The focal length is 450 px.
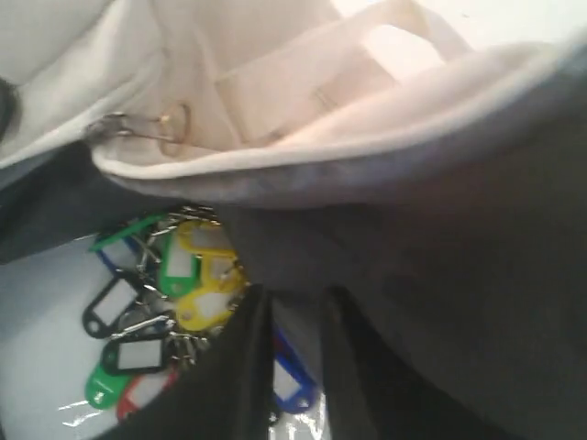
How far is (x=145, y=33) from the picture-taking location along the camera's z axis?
0.199 meters

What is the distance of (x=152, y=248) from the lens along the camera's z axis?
28.5cm

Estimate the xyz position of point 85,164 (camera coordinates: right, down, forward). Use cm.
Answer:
(-9.9, -1.7, 21.8)

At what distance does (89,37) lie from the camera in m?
0.194

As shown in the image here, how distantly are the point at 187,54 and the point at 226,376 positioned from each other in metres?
0.185

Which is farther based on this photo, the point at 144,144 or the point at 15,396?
the point at 15,396

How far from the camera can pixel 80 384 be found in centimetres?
27.9

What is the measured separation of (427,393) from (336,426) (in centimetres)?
3.3

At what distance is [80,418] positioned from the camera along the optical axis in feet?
0.904

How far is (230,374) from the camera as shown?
7.7 cm

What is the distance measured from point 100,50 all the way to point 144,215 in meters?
0.113

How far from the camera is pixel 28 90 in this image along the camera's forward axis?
193 millimetres

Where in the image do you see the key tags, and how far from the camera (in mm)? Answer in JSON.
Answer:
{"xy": [173, 285], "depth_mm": 276}

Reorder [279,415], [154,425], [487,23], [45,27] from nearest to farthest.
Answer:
[154,425], [45,27], [279,415], [487,23]

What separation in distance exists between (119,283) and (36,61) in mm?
143

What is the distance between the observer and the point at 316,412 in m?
0.266

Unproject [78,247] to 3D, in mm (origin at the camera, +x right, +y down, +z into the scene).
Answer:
(-139, 30, 297)

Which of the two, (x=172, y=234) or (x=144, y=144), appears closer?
(x=144, y=144)
